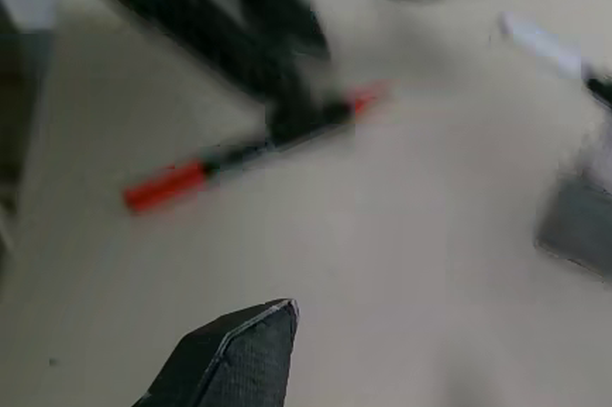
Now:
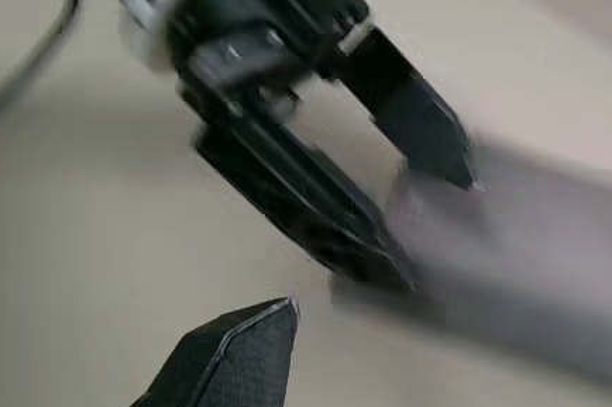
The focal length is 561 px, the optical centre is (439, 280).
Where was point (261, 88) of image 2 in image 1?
moved
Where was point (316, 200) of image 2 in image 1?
moved
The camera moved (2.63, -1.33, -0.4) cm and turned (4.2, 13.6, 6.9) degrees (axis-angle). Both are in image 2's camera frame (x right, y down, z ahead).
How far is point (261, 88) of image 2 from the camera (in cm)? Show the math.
Match in image 1: it moved, so can't triangulate
Estimated depth ~ 17.4 cm
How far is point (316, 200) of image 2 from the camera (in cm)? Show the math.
Match in image 1: it moved, so can't triangulate
Estimated depth ~ 17.4 cm
